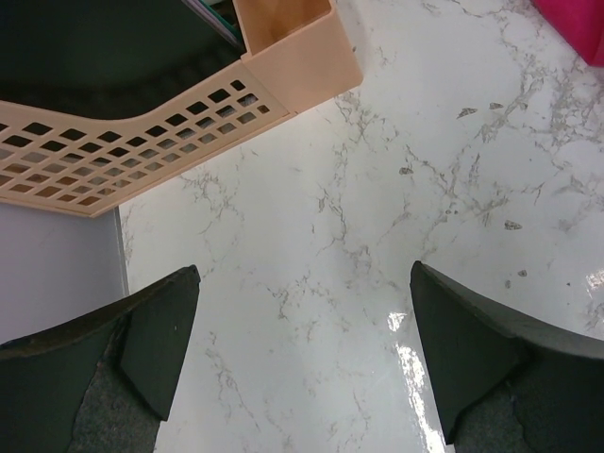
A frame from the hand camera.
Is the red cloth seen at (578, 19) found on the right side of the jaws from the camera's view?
Yes
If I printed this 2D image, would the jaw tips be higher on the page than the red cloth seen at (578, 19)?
No
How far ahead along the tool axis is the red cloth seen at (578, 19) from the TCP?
Roughly 19.1 centimeters
